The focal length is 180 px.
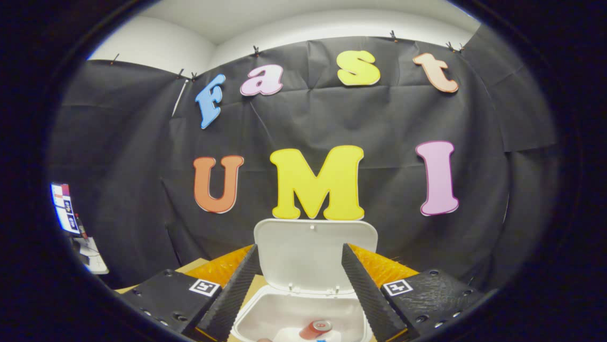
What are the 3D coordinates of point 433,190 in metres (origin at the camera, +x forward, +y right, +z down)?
(0.466, 0.454, 0.075)

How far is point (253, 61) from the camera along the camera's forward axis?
0.752m

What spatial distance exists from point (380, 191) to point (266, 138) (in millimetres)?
495

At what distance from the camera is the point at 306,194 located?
61.2cm

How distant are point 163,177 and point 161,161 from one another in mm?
110

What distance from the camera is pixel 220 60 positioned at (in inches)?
38.92

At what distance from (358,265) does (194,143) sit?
95.8 cm

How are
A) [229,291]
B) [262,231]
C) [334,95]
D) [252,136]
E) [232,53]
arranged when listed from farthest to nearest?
[232,53], [252,136], [334,95], [262,231], [229,291]

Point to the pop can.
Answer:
(316, 328)

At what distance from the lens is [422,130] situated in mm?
504

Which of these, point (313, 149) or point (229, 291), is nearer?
point (229, 291)

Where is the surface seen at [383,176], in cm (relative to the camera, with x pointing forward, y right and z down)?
(54.7, 27.8, 2.3)

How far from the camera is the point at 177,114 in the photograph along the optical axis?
0.820 meters

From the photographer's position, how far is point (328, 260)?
0.795 ft

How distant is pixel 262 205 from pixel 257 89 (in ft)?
1.990

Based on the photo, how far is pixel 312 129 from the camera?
632mm

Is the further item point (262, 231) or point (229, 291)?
point (262, 231)

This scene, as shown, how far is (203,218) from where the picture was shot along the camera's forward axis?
712 millimetres
